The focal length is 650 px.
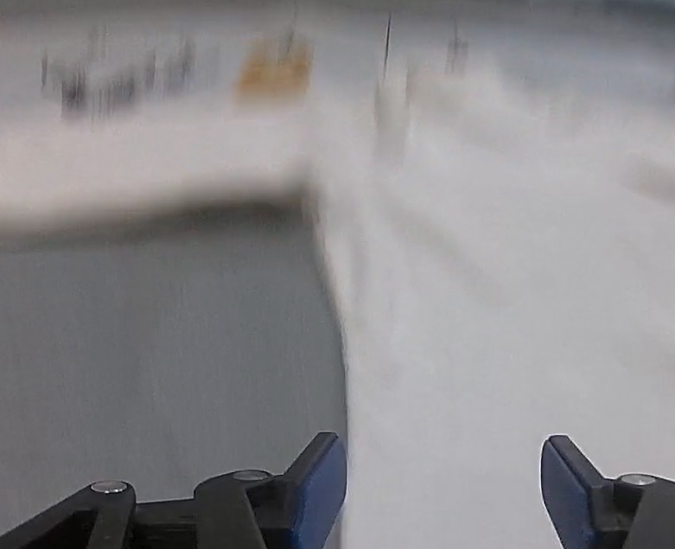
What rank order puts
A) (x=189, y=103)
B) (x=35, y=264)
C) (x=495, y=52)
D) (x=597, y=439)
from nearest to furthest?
(x=597, y=439)
(x=35, y=264)
(x=189, y=103)
(x=495, y=52)

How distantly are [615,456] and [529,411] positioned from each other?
5.1 centimetres

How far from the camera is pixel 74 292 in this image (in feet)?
1.23

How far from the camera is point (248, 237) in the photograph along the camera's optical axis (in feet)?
1.34

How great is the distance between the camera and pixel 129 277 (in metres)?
0.38

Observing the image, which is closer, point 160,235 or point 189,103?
point 160,235

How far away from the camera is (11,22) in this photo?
0.68 metres

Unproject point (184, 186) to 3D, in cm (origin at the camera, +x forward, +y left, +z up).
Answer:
(44.7, 11.0, 6.2)

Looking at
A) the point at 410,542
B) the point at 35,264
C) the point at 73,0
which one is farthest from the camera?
the point at 73,0

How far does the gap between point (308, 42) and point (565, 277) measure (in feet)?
1.21

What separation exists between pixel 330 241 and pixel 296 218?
32 mm

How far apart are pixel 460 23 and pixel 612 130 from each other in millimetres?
236

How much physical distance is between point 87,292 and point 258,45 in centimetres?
33.9

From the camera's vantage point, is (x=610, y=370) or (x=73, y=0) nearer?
(x=610, y=370)

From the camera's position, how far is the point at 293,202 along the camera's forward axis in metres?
0.43

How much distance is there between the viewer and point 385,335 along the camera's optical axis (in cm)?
35.1

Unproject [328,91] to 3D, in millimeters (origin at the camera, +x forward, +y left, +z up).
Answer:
(542, 11, 158)

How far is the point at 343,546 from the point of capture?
26.6 cm

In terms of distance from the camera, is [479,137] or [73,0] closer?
[479,137]

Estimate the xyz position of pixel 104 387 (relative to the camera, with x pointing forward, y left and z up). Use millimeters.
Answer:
(327, 127, -59)

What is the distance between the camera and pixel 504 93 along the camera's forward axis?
0.55 m

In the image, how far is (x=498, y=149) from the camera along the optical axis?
48.7 centimetres

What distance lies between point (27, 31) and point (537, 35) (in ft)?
1.92
